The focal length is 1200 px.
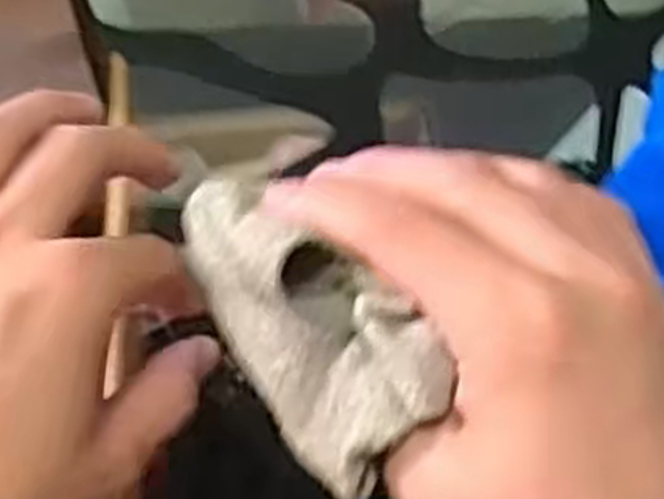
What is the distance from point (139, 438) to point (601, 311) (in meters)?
0.132

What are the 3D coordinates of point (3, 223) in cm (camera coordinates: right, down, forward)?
(-8.7, -0.7, 31.6)

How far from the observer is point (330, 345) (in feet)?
0.997

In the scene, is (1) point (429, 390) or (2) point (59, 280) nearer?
(1) point (429, 390)

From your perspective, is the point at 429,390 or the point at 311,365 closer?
the point at 429,390

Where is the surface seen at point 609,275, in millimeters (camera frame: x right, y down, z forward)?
(63, 6, 275)

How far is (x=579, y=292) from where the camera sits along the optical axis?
0.866ft

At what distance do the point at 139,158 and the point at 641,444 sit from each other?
173 millimetres

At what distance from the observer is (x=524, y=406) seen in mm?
260

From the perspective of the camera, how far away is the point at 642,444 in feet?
0.864

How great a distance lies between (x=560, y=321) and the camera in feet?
0.849

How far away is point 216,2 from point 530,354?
1030 millimetres

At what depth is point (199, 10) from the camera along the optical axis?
1.239 metres

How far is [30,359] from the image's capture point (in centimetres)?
29.9

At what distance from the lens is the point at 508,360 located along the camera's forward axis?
10.24 inches

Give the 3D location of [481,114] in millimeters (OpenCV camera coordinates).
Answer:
(108, -97, 864)

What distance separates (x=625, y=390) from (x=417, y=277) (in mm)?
53

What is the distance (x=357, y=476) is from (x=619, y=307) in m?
0.073

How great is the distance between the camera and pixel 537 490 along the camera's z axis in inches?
10.31

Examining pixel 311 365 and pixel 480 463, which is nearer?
pixel 480 463

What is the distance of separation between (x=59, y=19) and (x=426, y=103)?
0.469 meters
